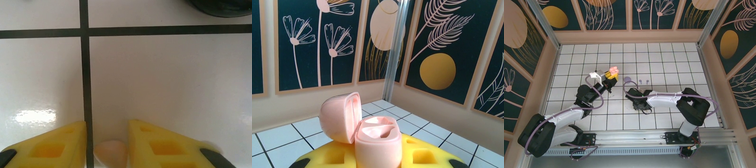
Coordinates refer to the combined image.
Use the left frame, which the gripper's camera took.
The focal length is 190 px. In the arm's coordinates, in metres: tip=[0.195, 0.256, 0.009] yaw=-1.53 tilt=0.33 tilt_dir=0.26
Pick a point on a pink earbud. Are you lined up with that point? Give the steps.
Pink earbud: pixel (111, 156)
Going straight down, the gripper lands at: (106, 128)
Error right in the picture ≈ 0.003 m
Error up in the picture ≈ -0.011 m
Picture right, in the arm's axes = (cos(yaw), sin(yaw)) = (cos(-1.53), sin(-1.53)) = (0.041, -0.999)
Picture up, in the arm's axes = (-sin(yaw), cos(yaw)) = (0.999, 0.041)
Move = error right × picture right + error up × picture up = 0.003 × (0.041, -0.999) + (-0.011) × (0.999, 0.041) = (-0.011, -0.003) m
New position = tip + move = (0.195, 0.256) + (-0.011, -0.003) = (0.184, 0.253) m
Distance to move = √((-0.011)² + (-0.003)²) = 0.011 m
Lined up (within 0.02 m)? 0.011 < 0.02, so yes
